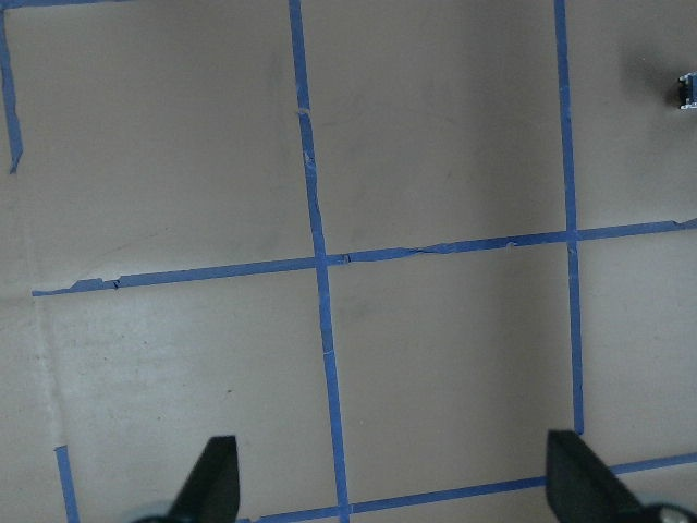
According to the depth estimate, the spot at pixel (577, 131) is 47 cm from the camera.
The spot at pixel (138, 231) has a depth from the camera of 44 cm.
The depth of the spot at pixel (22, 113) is 42 cm.
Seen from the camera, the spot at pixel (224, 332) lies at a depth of 46 cm.
